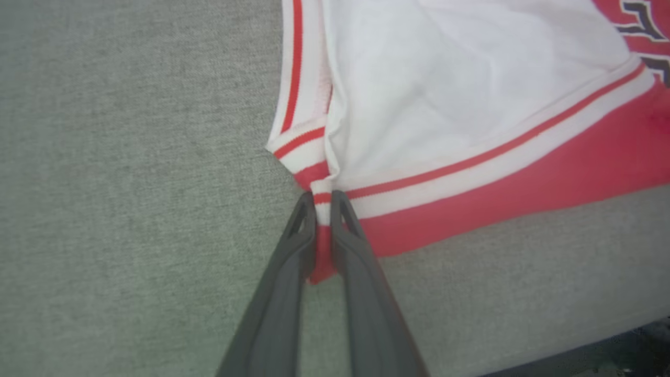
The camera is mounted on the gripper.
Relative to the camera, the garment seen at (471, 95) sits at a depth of 11 centimeters.
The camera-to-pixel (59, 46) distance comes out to 12 centimeters.
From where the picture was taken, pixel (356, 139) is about 11 centimeters away.
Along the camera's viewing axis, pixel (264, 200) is 11 centimeters out.
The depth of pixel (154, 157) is 11 centimeters.
